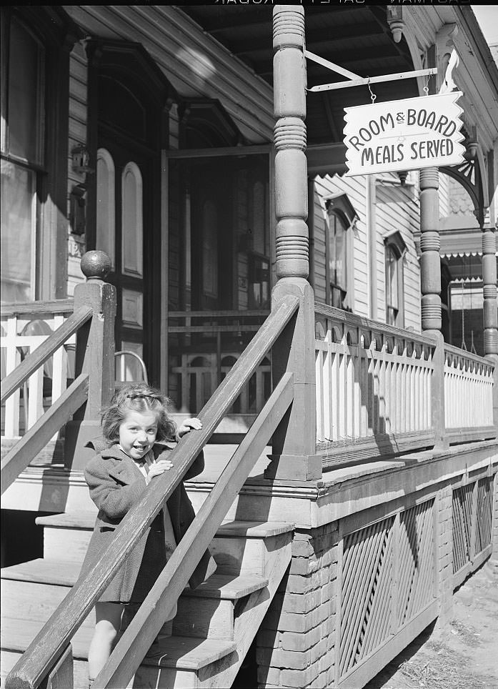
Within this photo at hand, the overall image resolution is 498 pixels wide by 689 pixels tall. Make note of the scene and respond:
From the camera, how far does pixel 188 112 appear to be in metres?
8.09

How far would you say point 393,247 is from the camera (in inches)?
615

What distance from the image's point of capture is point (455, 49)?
764cm

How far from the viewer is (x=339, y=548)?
4.51 m

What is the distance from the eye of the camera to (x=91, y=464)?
3.30 metres

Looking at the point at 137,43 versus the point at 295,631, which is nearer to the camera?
the point at 295,631

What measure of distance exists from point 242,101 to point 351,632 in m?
5.95

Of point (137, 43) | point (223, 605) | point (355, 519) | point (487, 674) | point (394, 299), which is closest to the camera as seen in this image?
point (223, 605)

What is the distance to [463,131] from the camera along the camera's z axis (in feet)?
29.6

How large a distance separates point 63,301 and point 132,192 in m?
3.05

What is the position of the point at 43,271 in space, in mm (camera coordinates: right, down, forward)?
(-1548, -553, 6121)

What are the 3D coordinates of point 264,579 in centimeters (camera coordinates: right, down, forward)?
(7, 109, 378)

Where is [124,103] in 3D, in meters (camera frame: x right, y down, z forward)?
(-1.14, -2.21, 7.45)

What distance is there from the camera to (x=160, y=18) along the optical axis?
729cm

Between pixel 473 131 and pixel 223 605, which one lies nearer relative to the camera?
pixel 223 605

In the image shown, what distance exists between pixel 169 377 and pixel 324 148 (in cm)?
353

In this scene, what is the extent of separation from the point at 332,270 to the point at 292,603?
8611 mm

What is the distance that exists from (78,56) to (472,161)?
5692mm

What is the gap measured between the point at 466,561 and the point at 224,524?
503 centimetres

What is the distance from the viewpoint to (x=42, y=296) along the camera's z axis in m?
6.07

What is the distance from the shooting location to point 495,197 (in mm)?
10664

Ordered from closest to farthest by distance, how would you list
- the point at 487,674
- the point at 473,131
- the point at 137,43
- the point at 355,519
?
the point at 355,519 < the point at 487,674 < the point at 137,43 < the point at 473,131
